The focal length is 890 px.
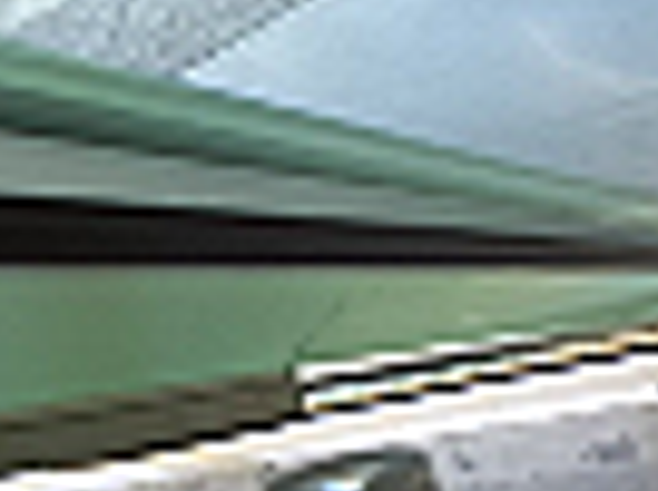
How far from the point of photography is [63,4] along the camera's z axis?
4.666 ft

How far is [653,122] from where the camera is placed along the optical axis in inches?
43.62

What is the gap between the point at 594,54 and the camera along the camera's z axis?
1148 millimetres

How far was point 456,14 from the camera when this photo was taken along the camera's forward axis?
49.43 inches

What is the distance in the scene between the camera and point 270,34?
144.0 cm

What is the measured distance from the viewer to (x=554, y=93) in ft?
3.853

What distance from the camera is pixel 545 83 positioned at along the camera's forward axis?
3.883ft

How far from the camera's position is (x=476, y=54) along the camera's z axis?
123.8cm
